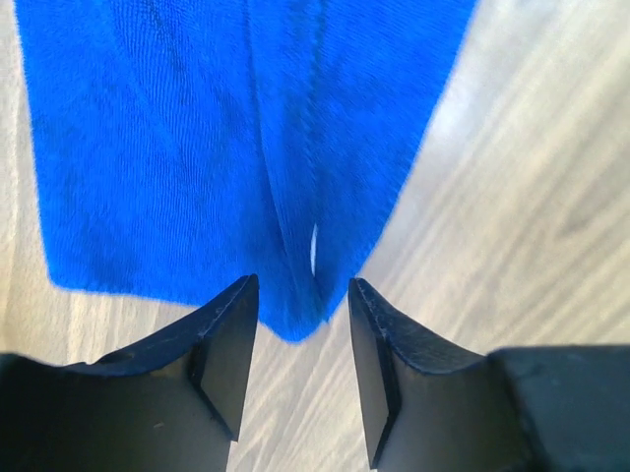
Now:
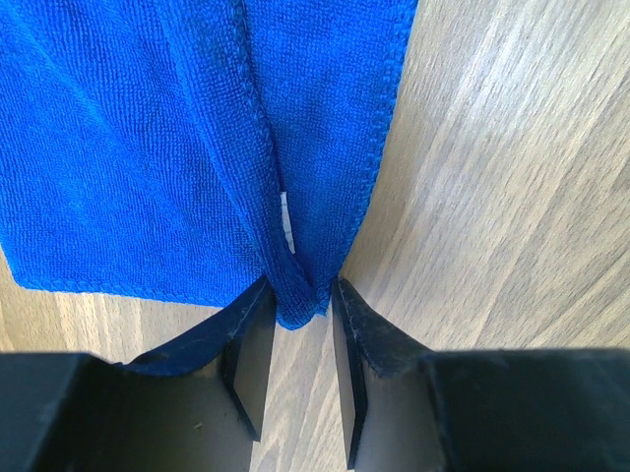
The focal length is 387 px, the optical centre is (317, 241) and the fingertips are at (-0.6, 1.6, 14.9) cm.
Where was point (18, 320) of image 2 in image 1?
[20, 321]
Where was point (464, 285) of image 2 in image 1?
[444, 303]
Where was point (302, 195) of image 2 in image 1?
[330, 223]
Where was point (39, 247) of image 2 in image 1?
[82, 252]
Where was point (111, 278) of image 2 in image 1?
[142, 283]
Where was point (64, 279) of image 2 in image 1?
[100, 283]
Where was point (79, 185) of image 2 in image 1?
[131, 200]
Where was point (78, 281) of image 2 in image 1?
[111, 285]
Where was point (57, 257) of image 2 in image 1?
[96, 262]
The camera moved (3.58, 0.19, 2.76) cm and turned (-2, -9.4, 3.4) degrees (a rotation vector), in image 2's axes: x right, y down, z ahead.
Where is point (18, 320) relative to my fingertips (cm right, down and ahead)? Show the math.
Same point in image 1: (20, 321)
Lens distortion: small
Corrected for the turn = (20, 321) rotated by (2, 9.4, -3.4) degrees = (116, 314)
Shift in x = 116 - 18 = 98 px
Pixels from centre = 116 - 317 = -201 px
Depth = (focal length × move right - pixels from centre × move ahead) / shift = (387 × 3.58 - (-201) × 2.76) / 98 = (1385.46 - (-554.76)) / 98 = 1940.22 / 98 = 19.8 cm
Right of the camera ≈ -15.6 cm
Down from the camera ≈ 4.1 cm
Offset = (right, down, depth) - fingertips = (-15.6, 4.1, 19.8) - (-0.6, 1.6, 14.9) = (-15.0, 2.5, 4.9) cm
Between the fingers? no
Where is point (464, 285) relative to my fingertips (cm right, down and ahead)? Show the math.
Same point in image 1: (444, 303)
Lens distortion: small
Corrected for the turn = (444, 303) rotated by (2, 9.4, -3.4) degrees = (522, 283)
Shift in x = 522 - 464 = 58 px
Pixels from centre = 522 - 317 = 205 px
Depth = (focal length × move right - pixels from centre × move ahead) / shift = (387 × 3.58 - 205 × 2.76) / 58 = (1385.46 - 565.8) / 58 = 819.66 / 58 = 14.1 cm
Right of the camera = (x - centre x) × depth / focal length = (464 - 317) × 14.1 / 387 = 5.4 cm
Down from the camera = (y - centre y) × depth / focal length = (285 - 241) × 14.1 / 387 = 1.6 cm
Offset = (right, down, depth) - fingertips = (5.4, 1.6, 14.1) - (-0.6, 1.6, 14.9) = (6.0, 0.0, -0.8) cm
Between the fingers? no
